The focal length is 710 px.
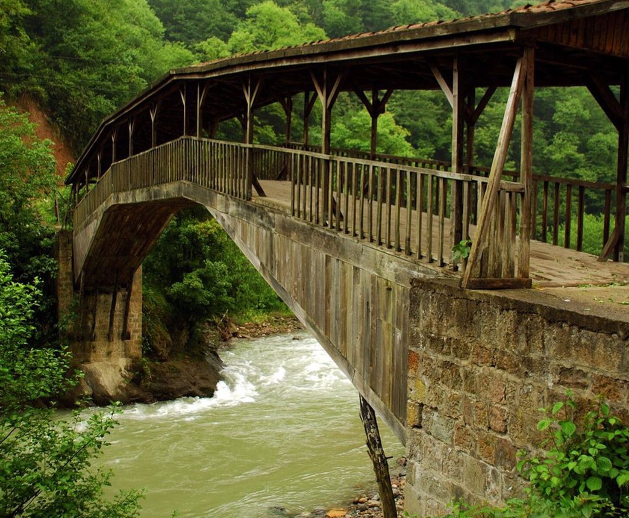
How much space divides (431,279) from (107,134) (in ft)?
52.3

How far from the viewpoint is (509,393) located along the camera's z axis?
15.7ft

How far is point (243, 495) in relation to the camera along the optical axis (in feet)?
43.7

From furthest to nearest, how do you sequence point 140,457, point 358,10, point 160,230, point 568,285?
point 358,10 > point 160,230 > point 140,457 > point 568,285

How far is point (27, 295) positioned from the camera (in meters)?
8.97

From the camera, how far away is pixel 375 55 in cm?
690

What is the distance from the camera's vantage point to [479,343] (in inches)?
198

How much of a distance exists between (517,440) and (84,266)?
17.2 meters

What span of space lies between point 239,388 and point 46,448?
11668mm

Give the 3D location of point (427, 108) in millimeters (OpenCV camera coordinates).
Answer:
(7081, -9410, 44250)

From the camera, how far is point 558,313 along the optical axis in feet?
14.5

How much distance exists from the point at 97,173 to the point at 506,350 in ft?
66.3

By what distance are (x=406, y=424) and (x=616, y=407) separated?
100 inches

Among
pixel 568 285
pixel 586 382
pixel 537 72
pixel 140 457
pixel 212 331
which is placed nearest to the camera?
pixel 586 382

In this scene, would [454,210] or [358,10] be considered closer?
[454,210]

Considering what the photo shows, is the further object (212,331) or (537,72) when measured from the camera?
(212,331)

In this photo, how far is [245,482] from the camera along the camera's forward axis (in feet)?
45.6

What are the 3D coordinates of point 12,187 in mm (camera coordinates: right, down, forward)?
(-8026, -1903, 18711)

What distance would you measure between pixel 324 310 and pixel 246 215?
294cm

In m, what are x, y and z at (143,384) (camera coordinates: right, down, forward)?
(-4.80, 3.51, 19.78)

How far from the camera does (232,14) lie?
53856 mm

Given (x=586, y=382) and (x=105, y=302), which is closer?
(x=586, y=382)

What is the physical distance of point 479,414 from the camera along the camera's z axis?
5.04 m
